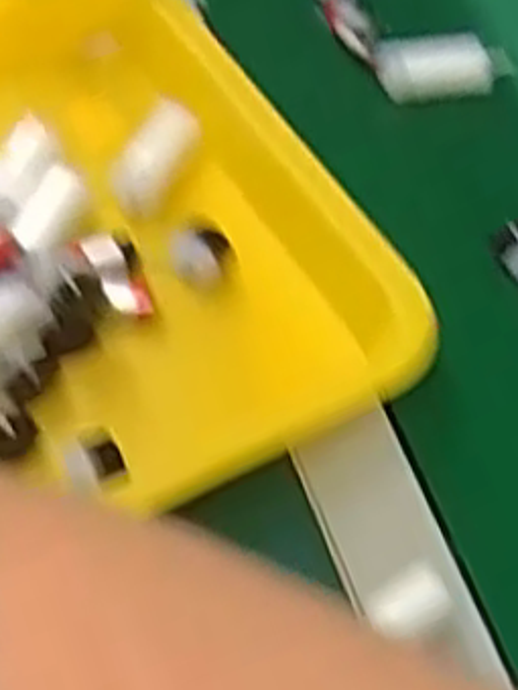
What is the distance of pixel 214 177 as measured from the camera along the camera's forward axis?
1.725 ft

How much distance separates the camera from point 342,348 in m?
0.462

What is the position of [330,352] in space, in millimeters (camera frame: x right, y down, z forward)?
(26, 3, 462)

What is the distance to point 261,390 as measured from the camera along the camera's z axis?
45.7 centimetres

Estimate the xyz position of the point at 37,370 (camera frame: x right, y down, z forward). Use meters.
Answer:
(-0.080, 0.009, 0.475)

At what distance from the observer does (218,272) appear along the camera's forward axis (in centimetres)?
51.0

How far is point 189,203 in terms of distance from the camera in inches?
20.67

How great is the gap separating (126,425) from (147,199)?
118 mm

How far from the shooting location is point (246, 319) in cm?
48.7

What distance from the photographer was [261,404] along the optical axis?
0.454 metres

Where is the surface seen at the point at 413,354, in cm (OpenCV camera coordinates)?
(5.7, 0.3, 46.3)

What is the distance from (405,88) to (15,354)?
24.2 cm

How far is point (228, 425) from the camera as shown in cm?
45.0

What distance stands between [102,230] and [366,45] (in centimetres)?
17.3

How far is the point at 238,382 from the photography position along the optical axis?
0.464 m

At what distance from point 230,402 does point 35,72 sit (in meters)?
0.219

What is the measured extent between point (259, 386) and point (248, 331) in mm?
31

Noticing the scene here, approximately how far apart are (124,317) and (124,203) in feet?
0.208
